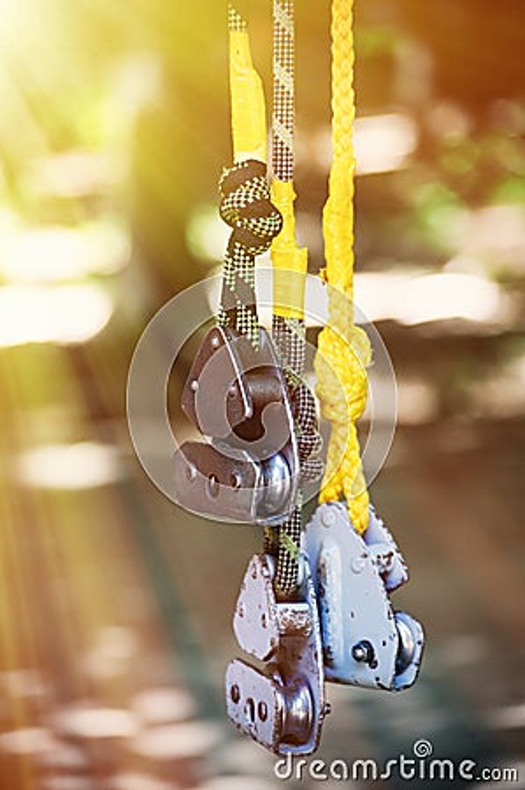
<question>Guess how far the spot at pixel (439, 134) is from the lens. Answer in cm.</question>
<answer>About 159.9 centimeters.</answer>
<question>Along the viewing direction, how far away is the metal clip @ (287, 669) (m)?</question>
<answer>About 1.507 meters.</answer>
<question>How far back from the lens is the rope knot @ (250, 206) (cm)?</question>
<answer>About 147.7 centimeters.</answer>
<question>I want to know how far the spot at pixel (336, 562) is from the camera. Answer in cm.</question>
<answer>About 150.2 centimeters.</answer>
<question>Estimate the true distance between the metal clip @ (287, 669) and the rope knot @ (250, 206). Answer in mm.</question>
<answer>About 245 millimeters.</answer>
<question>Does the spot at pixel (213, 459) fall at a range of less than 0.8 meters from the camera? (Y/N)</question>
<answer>N.</answer>
